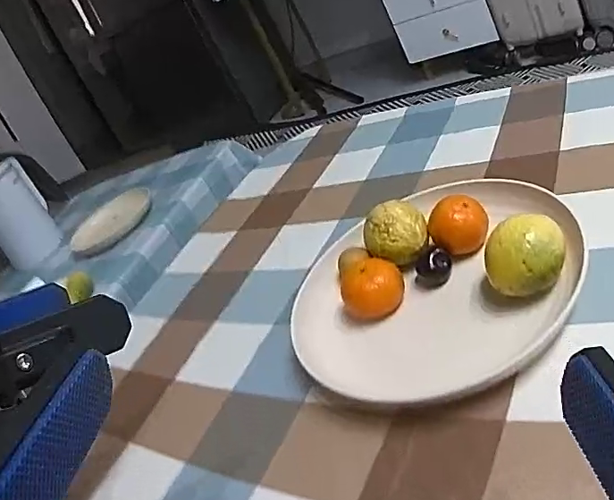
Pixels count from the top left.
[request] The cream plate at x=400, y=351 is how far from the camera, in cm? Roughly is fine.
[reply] approximately 34 cm
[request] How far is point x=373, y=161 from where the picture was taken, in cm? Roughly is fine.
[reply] approximately 57 cm
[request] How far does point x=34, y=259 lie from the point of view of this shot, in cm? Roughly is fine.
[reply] approximately 114 cm
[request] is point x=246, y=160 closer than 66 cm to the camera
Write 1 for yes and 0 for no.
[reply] 0
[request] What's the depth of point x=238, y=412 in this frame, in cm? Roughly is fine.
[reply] approximately 36 cm
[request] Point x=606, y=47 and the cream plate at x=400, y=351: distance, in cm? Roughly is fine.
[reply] approximately 163 cm
